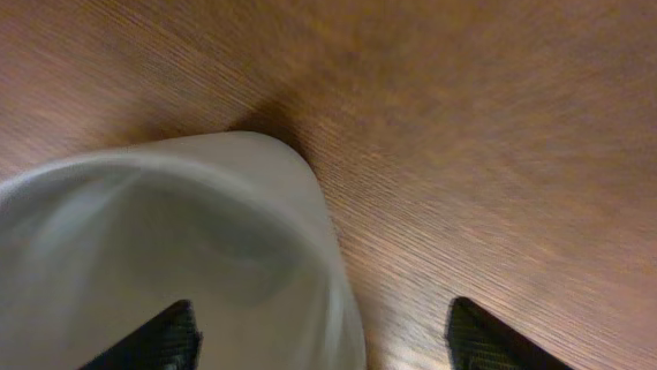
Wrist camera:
**What's the distance to the surface at (415, 360) from the camera position? A rough figure will do. Tell me briefly.**
0.17 m from the camera.

**Depth comparison between the surface at (174, 42) and the surface at (414, 353): which is farther? Answer in a sentence.**
The surface at (414, 353) is further away.

**What's the length of the vector from the surface at (454, 179) to the surface at (415, 360)? A rough figure will do. Answer in a sentence.**
It comes to 0.09 m.

**Find the depth of the surface at (656, 83). A rough figure will do. Tell me briefly.**
Around 0.14 m.

**how far the surface at (342, 69) from the surface at (414, 353)
A rough figure will do. Answer in a sentence.**
I get 0.13 m.

**How far into the scene is the surface at (382, 4), counting from the camera? A rough figure will do. Answer in a sentence.**
Its depth is about 0.13 m.

